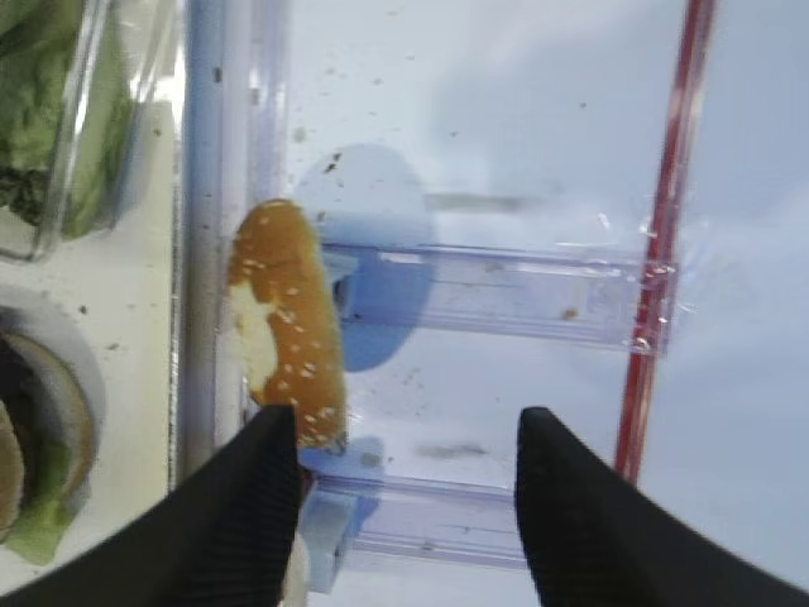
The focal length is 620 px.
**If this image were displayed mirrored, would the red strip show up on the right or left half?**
left

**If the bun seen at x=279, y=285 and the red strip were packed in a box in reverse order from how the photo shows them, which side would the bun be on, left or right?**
right

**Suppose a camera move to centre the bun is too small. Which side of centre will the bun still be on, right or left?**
left

